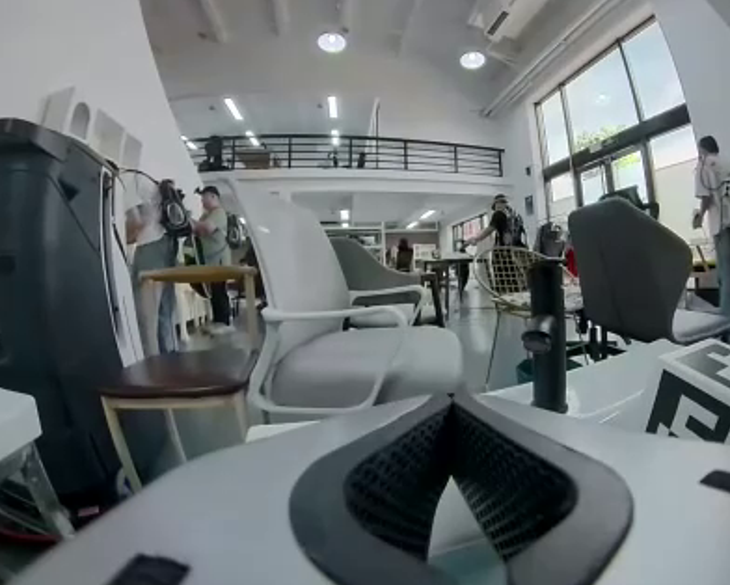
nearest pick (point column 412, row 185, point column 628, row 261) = Point column 628, row 261
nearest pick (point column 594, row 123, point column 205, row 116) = Point column 594, row 123
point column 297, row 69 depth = 4.79 meters
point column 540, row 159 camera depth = 4.71 meters
